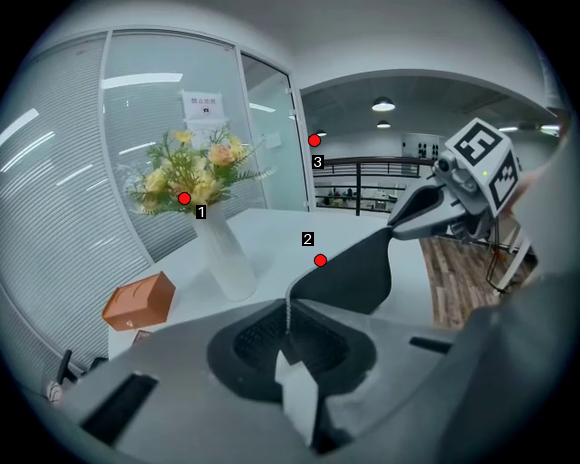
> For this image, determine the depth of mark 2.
Maybe 39.2 centimetres.
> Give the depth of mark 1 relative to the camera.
Around 17.8 centimetres.
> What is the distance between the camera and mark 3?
Somewhere near 486.5 centimetres.
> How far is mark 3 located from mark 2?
I get 594.8 centimetres.
